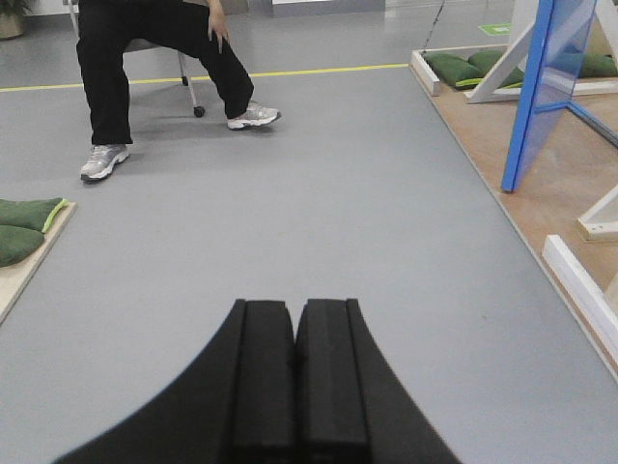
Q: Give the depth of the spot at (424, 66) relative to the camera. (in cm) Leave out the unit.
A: 261.9
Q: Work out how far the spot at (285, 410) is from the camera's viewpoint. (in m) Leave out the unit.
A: 0.102
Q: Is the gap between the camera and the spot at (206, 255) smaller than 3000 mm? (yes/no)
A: Yes
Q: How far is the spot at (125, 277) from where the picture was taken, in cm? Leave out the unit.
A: 147.6
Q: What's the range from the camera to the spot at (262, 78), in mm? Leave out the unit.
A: 2899
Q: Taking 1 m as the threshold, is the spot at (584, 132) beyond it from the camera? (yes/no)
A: Yes
